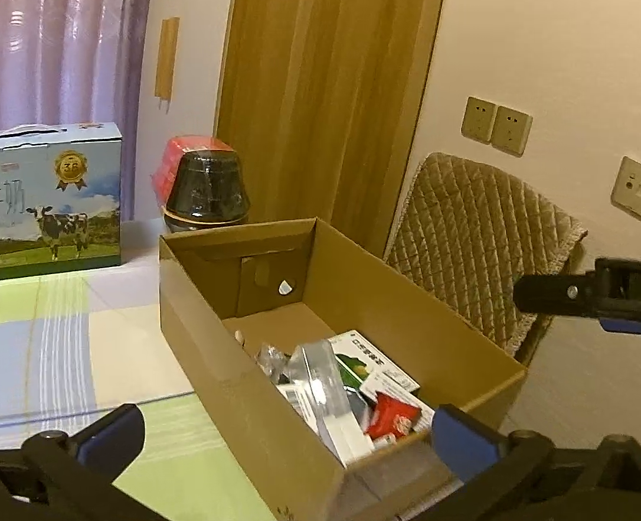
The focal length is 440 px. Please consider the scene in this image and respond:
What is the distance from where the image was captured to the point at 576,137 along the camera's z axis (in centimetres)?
69.8

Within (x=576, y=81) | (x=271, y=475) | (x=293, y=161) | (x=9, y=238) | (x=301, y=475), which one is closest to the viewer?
(x=301, y=475)

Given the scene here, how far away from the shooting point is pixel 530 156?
0.792 meters

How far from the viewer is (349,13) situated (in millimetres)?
803

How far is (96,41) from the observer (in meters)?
1.182

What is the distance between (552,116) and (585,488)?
844mm

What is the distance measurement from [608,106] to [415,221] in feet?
1.649

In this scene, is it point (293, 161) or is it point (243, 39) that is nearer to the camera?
point (243, 39)

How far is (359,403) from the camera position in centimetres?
37.1

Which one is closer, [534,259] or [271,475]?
[271,475]

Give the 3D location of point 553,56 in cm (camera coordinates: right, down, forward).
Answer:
(45.6, -40.4, 70.5)

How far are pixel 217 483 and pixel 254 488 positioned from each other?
0.106 feet

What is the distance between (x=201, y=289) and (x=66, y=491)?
0.460 m

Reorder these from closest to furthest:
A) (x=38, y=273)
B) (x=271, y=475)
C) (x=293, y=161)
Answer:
(x=271, y=475), (x=38, y=273), (x=293, y=161)

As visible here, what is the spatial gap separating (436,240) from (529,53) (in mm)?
454

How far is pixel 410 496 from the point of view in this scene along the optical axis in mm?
322

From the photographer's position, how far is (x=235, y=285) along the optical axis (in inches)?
21.16

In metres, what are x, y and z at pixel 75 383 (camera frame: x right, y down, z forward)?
(-0.258, 0.125, 0.400)

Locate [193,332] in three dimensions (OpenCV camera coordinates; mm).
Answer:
(-119, 67, 396)

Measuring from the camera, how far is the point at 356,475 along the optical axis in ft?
0.770

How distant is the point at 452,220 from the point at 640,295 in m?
0.782

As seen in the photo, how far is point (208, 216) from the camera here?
604mm

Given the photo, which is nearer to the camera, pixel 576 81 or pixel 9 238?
pixel 9 238
